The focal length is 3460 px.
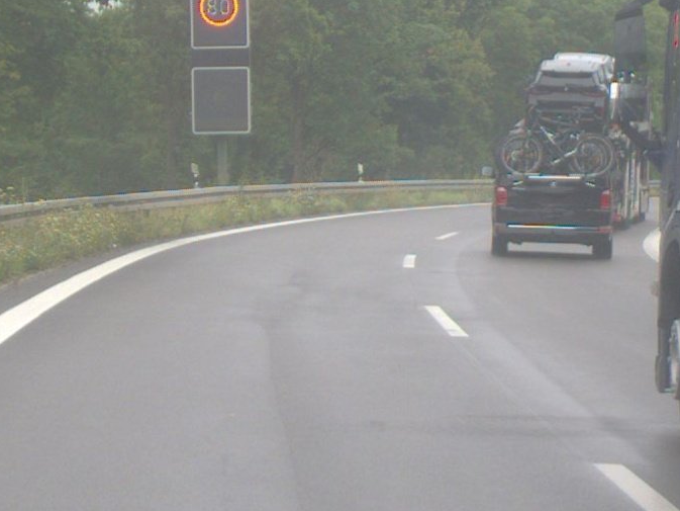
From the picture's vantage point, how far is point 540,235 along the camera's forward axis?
2060 inches

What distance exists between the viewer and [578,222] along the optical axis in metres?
52.4

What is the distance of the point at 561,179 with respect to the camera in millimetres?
52107

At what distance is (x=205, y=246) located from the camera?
54.9 m

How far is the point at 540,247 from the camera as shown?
5274 cm

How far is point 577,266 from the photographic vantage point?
173 feet

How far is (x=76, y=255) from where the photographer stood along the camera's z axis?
138ft
